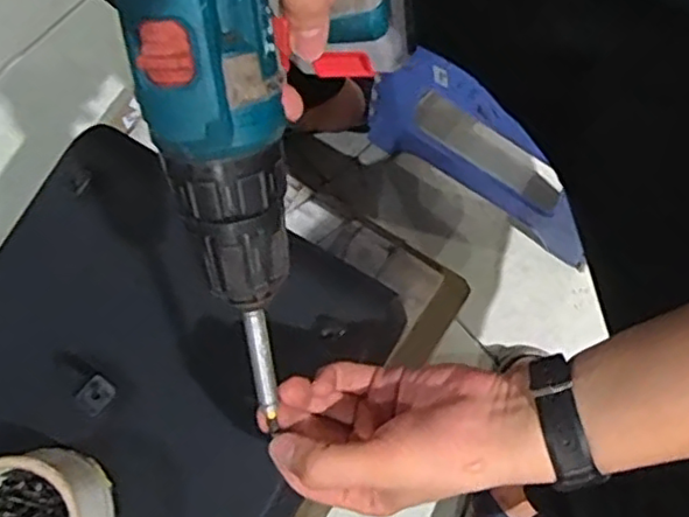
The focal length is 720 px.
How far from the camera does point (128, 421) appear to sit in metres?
0.494

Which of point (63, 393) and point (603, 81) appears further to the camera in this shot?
point (63, 393)

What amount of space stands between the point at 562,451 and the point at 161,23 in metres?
0.254

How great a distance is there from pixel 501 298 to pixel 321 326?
1.341ft

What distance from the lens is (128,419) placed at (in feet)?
1.619

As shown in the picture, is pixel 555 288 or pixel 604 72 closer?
pixel 604 72

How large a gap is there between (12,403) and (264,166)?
12.79 inches

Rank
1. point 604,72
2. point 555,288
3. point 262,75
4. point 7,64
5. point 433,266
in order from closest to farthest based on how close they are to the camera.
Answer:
point 262,75, point 604,72, point 433,266, point 555,288, point 7,64

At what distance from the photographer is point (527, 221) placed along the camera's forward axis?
81.6 centimetres

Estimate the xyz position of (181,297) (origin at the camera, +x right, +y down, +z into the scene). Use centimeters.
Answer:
(-11.2, 2.7, 50.6)

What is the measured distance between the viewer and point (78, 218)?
1.677 ft

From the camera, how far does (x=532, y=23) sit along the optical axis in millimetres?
403

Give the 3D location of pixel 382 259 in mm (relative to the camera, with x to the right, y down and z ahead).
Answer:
(40, 1, 734)

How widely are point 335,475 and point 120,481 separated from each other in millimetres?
219

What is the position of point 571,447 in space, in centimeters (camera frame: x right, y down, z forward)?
(11.0, 9.1, 33.5)

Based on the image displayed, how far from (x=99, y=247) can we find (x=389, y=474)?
280 millimetres

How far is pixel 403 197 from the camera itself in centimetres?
87.3

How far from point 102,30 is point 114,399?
63.6 centimetres

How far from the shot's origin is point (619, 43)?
393mm

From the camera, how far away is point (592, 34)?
39.7 centimetres

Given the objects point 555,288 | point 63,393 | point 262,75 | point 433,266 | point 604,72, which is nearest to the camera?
point 262,75

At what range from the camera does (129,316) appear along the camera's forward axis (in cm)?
50.7
